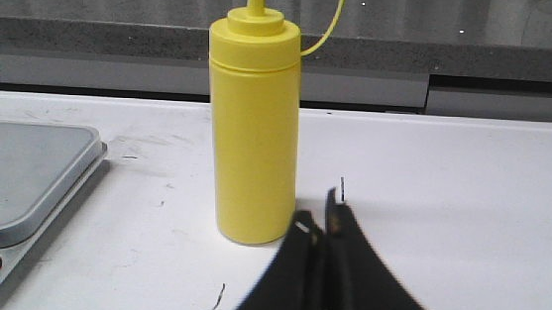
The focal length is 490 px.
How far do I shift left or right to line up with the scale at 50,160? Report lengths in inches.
Left by 8.6in
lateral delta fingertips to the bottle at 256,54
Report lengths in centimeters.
Left by 4.1cm
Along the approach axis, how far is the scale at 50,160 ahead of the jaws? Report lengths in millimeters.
261mm
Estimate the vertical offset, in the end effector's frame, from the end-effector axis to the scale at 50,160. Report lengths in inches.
Down by 4.2in
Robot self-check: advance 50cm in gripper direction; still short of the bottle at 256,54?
No
